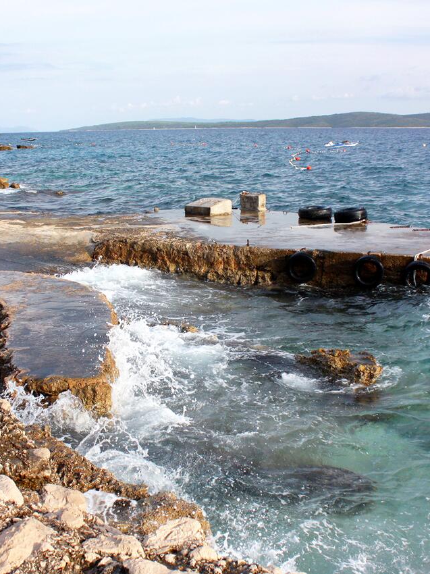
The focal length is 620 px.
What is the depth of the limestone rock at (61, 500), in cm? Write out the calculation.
Edges: (40, 498), (86, 499)
True size ≈ 35.6 cm
Size in the image = √((86 − 40)² + (499 − 498)²) = 46 px
Depth = focal length × true size ÷ size in the image = 620 × 35.6 ÷ 46 = 479.8 cm
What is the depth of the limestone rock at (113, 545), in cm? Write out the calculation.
Edges: (82, 546), (142, 546)
True size ≈ 38.3 cm
Size in the image = 142 − 82 = 60 px
Depth = focal length × true size ÷ size in the image = 620 × 38.3 ÷ 60 = 395.8 cm
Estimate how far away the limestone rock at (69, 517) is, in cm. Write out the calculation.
Edges: (57, 518), (84, 518)
True size ≈ 19.2 cm
Size in the image = 84 − 57 = 27 px
Depth = focal length × true size ÷ size in the image = 620 × 19.2 ÷ 27 = 440.9 cm
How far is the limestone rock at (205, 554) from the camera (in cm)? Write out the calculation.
Edges: (188, 555), (218, 554)
True size ≈ 20.1 cm
Size in the image = √((218 − 188)² + (555 − 554)²) = 30 px
Depth = focal length × true size ÷ size in the image = 620 × 20.1 ÷ 30 = 415.4 cm
